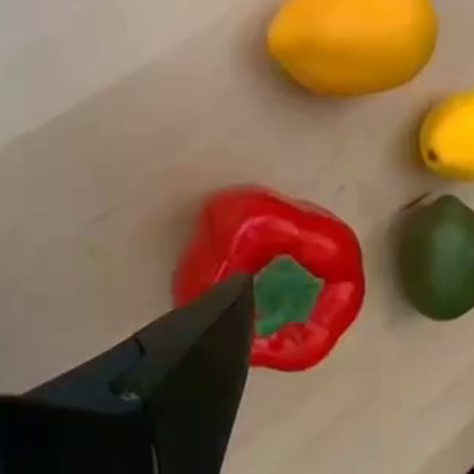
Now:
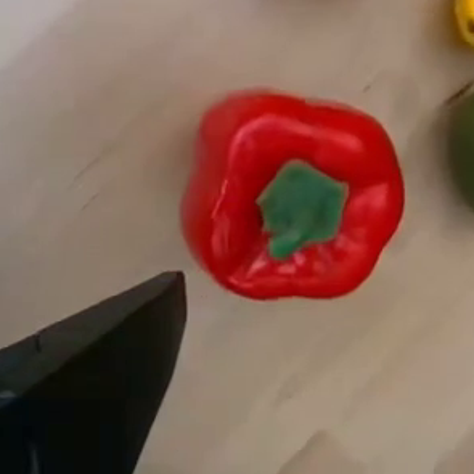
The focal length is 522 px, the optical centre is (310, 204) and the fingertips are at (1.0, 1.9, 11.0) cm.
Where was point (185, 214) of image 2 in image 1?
[177, 282]
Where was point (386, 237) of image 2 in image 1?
[345, 325]
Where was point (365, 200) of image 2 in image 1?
[334, 293]
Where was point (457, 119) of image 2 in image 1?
[409, 227]
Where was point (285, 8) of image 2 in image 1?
[286, 121]
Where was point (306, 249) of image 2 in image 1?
[280, 328]
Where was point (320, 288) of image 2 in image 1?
[286, 361]
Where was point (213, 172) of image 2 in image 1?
[213, 253]
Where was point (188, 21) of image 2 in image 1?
[204, 120]
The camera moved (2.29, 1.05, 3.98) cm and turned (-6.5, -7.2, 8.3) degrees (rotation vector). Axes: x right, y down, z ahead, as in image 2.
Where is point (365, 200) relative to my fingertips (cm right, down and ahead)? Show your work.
Match in image 1: (334, 293)
Lens distortion: small
Without the rotation = (334, 293) rotated by (6.5, 7.2, -8.3) degrees = (408, 225)
Disparity in x = 408 - 365 = 43 px
Pixels from centre = 408 - 310 = 98 px
Depth = (focal length * move right - pixels from centre * move ahead) / disparity = (522 * 2.29 - 98 * 3.98) / 43 = (1195.38 - 390.04) / 43 = 805.34 / 43 = 18.7 cm
Right of the camera = (x - centre x) * depth / focal length = (365 - 310) * 18.7 / 522 = 2.0 cm
Down from the camera = (y - centre y) * depth / focal length = (200 - 204) * 18.7 / 522 = -0.1 cm
From the fingertips = (right, down, depth) - fingertips = (2.0, -0.1, 18.7) - (1.0, 1.9, 11.0) = (1.0, -2.0, 7.7) cm
If I closed now, would that point be between the fingertips? no
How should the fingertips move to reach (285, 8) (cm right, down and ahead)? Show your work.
Match in image 1: (286, 121)
Lens distortion: small
Without the rotation = (286, 121) rotated by (6.5, 7.2, -8.3) degrees = (335, 59)
Disparity in y = 59 - 8 = 51 px
Pixels from centre = 59 - 204 = -145 px
Depth = (focal length * move down - pixels from centre * move ahead) / disparity = (522 * 1.05 - (-145) * 3.98) / 51 = (548.1 - (-577.1)) / 51 = 1125.2 / 51 = 22.1 cm
Right of the camera = (x - centre x) * depth / focal length = (285 - 310) * 22.1 / 522 = -1.1 cm
Down from the camera = (y - centre y) * depth / focal length = (8 - 204) * 22.1 / 522 = -8.3 cm
From the fingertips = (right, down, depth) - fingertips = (-1.1, -8.3, 22.1) - (1.0, 1.9, 11.0) = (-2.1, -10.2, 11.1) cm
If I closed now, would that point be between the fingertips? no
